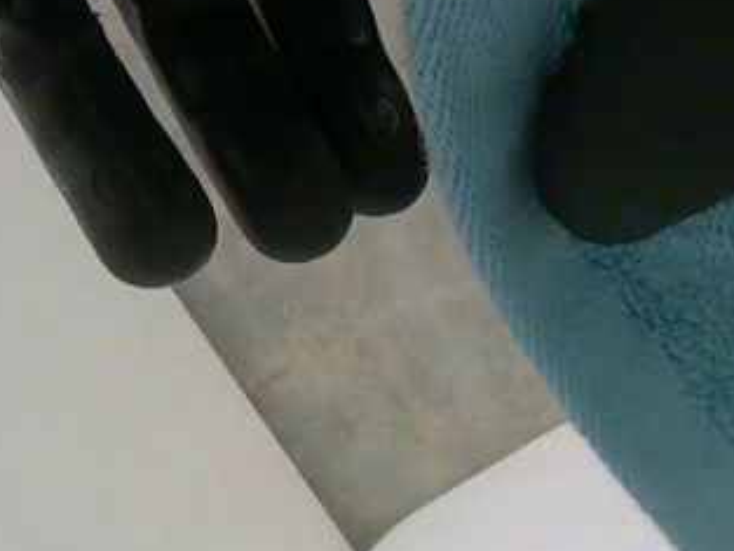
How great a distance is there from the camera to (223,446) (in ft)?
1.878

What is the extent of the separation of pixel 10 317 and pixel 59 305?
0.149ft

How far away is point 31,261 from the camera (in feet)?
1.678

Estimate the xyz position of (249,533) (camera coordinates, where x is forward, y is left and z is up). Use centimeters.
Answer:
(53.7, 6.8, -15.0)

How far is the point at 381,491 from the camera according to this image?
0.661m

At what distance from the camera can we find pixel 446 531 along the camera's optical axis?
589 mm

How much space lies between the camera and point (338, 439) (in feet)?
2.162

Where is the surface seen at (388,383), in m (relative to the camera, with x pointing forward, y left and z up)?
(0.648, -0.015, -0.076)

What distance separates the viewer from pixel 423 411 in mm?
648

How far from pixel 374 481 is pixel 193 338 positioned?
16.5 centimetres

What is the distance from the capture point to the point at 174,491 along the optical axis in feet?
1.627

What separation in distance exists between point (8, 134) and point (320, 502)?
328mm

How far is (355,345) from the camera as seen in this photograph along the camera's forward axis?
0.646m

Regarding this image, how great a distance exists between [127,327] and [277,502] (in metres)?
0.147

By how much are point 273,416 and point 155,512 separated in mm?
196

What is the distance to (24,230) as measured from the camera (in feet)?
1.715

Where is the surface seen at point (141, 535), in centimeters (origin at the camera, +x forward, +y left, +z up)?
(44.7, 10.8, -12.6)
